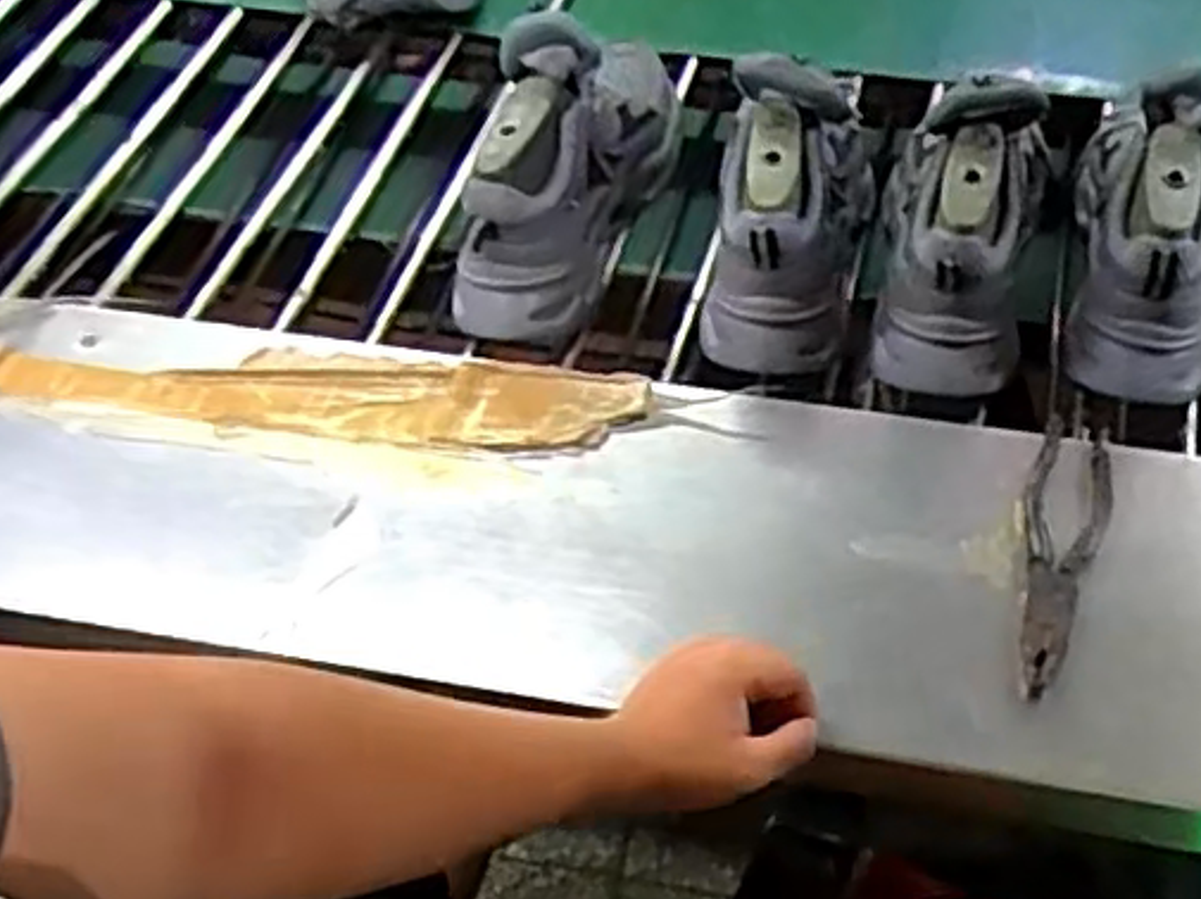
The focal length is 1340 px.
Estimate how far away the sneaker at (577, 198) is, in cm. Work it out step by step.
Edge pixels: (575, 18), (492, 343)
Actual size across the line of sight ≈ 23.3 cm
Size in the image = √((575 - 492)² + (343 - 18)²) = 335 px
Distance from the camera = focal length · actual size / size in the image = 1340 · 23.3 / 335 = 93.2 cm
